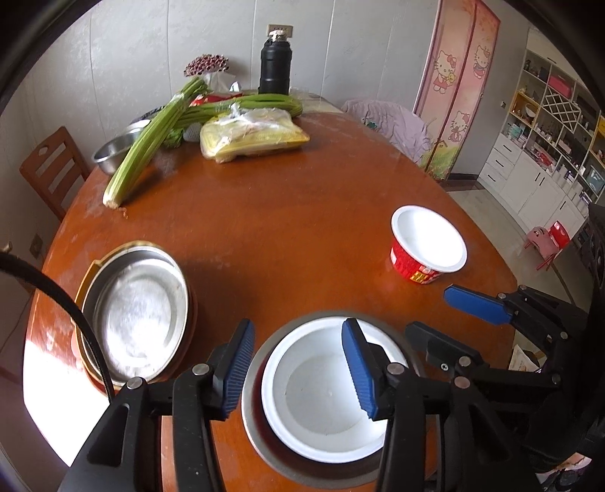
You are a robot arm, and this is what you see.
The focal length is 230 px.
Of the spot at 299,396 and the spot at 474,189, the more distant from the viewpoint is the spot at 474,189.
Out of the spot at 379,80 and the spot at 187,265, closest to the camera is the spot at 187,265.
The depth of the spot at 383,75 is 100.3cm.
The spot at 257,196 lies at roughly 34.6cm from the camera.
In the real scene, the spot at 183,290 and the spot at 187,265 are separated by 8.4cm, point to point.
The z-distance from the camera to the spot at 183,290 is 18.5cm.
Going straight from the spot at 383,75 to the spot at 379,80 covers 4.4cm.
